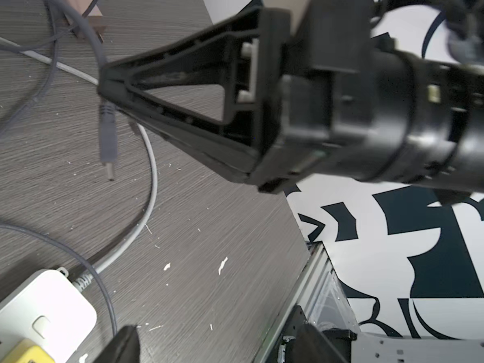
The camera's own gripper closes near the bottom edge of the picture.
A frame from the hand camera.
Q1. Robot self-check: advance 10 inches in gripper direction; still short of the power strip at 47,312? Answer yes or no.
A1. no

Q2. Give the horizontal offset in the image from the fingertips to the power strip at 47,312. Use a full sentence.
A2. To line the gripper up with the power strip at 47,312, it needs to move 15.0 centimeters left.

